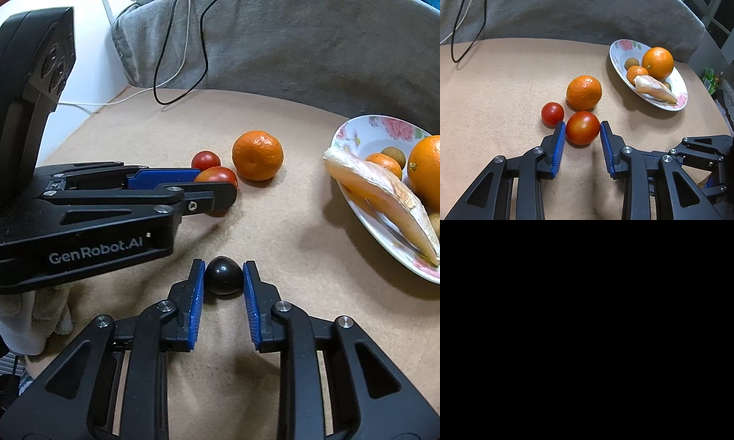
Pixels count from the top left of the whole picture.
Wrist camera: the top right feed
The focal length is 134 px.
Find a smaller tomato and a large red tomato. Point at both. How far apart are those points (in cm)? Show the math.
Smaller tomato: pixel (552, 113), depth ≈ 12.6 cm
Large red tomato: pixel (582, 127), depth ≈ 11.6 cm
Gap across the image ≈ 3.1 cm
Depth gap = 12.6 − 11.6 = 1.0 cm
Straight-line distance = √(gap across the image² + depth gap²) = √(3.1² + 1.0²) = 3.3 cm
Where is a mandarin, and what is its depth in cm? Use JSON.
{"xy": [584, 92], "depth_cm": 14.0}
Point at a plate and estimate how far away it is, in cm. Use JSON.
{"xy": [618, 59], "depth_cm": 22.7}
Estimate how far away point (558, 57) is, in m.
0.212
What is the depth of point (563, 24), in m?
0.227
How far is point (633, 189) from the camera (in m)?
0.047
